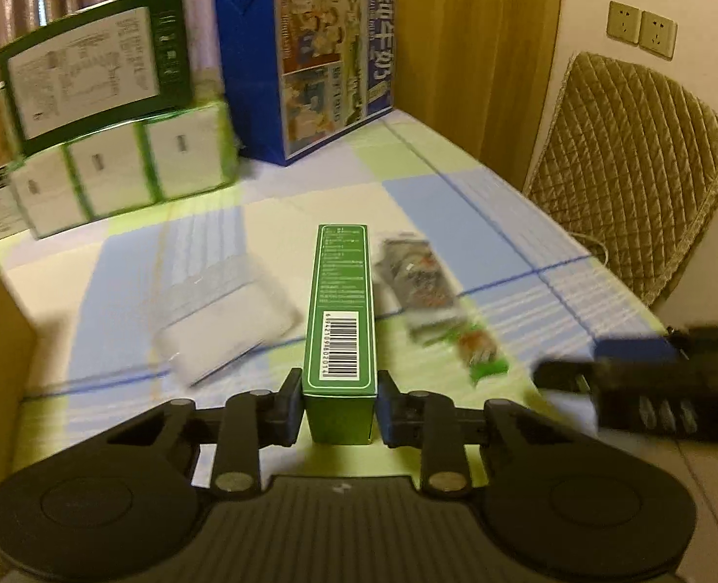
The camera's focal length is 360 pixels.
The distance from the camera to point (98, 181) is 29.2 cm.
The depth at point (421, 238) is 31.1 cm.
Looking at point (241, 452) and point (460, 83), the camera sits closer to point (241, 452).
The distance between the camera and point (516, 183) comes out to 90.4 cm.
